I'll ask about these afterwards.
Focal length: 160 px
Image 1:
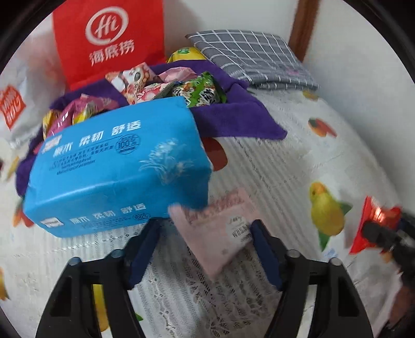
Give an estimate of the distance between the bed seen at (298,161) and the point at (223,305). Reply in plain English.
From the bed seen at (298,161) to the point at (223,305) it is 16.9 cm.

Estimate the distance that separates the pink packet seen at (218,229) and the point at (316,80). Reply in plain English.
The direct distance between the pink packet seen at (218,229) and the point at (316,80) works out to 62.0 cm.

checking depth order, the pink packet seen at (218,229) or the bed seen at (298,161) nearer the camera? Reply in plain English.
When the pink packet seen at (218,229) and the bed seen at (298,161) are compared by distance to the camera, the closer is the pink packet.

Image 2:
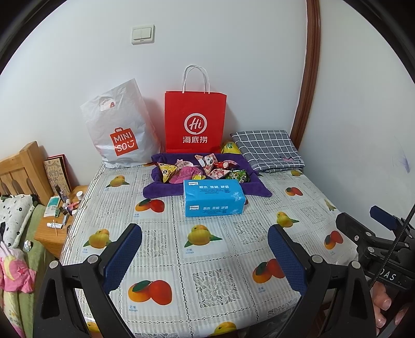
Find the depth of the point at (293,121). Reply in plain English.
The camera sees the point at (293,121) at a depth of 75.5 cm.

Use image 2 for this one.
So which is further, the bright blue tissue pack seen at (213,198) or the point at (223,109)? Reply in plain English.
Checking the bright blue tissue pack seen at (213,198) against the point at (223,109), the farther from the camera turns out to be the point at (223,109).

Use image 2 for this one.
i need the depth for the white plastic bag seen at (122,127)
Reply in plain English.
The z-distance from the camera to the white plastic bag seen at (122,127) is 47.3 cm.

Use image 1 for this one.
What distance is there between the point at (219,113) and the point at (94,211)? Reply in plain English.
Going straight from the point at (219,113) to the point at (94,211) covers 14.7 cm.

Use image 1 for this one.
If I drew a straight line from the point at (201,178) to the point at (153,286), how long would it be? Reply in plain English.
A straight line from the point at (201,178) to the point at (153,286) would be 8.7 cm long.

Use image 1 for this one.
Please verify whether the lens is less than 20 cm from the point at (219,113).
Yes.

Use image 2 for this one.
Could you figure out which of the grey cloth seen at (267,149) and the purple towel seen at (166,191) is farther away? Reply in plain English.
Seen from the camera, of the grey cloth seen at (267,149) and the purple towel seen at (166,191) the further one is the grey cloth.

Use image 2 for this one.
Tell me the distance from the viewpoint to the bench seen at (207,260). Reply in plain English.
The bench seen at (207,260) is at a depth of 30.3 cm.

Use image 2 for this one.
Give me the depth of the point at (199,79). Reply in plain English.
The camera's distance to the point at (199,79) comes out to 55.7 cm.

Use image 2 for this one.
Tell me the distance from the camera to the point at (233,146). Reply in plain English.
Relative to the camera, the point at (233,146) sits at a depth of 67.6 cm.

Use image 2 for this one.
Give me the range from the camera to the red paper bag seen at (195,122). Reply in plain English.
The estimated depth of the red paper bag seen at (195,122) from the camera is 56.3 cm.

